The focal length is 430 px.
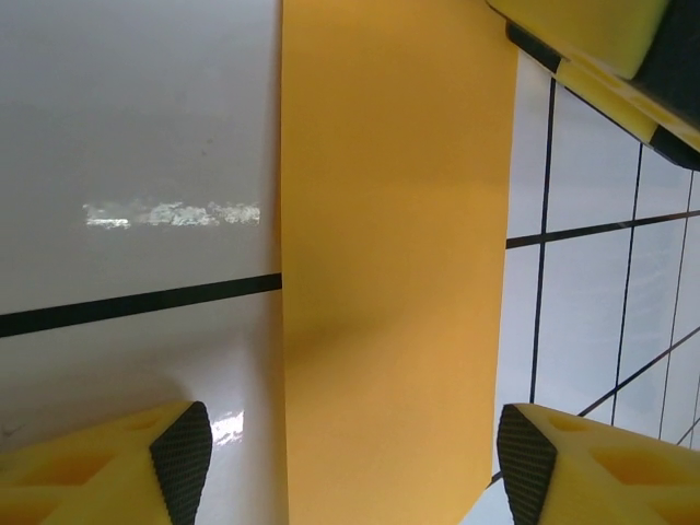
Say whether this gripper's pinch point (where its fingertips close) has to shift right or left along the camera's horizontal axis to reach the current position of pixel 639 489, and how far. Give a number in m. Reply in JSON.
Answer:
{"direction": "right", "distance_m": 0.038}

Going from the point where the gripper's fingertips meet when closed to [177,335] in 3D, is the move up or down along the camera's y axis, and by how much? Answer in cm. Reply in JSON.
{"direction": "up", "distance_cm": 1.9}

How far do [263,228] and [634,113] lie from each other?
128 millimetres

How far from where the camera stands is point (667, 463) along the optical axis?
0.066 m

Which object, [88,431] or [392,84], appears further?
[392,84]

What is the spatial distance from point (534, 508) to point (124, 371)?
0.268 feet

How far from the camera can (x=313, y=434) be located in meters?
0.117

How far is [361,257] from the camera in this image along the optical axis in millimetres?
119

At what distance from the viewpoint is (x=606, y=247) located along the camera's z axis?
0.223 metres

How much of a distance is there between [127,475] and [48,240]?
1.67 inches

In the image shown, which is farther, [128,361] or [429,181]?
[429,181]

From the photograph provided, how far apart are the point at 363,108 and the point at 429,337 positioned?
7.4 cm

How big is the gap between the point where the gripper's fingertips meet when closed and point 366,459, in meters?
0.045

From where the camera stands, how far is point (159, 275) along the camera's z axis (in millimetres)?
87

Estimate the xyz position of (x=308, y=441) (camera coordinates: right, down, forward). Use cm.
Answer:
(-1.1, 4.8, 11.6)

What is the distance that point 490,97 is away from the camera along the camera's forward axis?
5.73 inches

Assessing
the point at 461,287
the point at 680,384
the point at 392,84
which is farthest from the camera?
the point at 680,384

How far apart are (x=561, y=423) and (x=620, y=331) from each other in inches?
8.26

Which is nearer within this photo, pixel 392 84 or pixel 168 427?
pixel 168 427

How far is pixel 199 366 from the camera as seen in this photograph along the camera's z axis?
95 millimetres

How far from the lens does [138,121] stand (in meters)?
0.081

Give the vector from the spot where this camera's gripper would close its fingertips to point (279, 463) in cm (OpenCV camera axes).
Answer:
(-1.9, 1.7, 1.8)

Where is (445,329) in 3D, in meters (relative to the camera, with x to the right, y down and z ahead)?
(0.033, 0.022, 0.146)

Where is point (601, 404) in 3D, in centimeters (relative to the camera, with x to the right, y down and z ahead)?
(14.6, 8.0, 24.7)

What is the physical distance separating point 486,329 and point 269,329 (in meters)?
0.092

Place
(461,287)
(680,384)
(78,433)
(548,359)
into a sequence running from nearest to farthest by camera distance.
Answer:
(78,433) → (461,287) → (548,359) → (680,384)

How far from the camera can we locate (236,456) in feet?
0.341
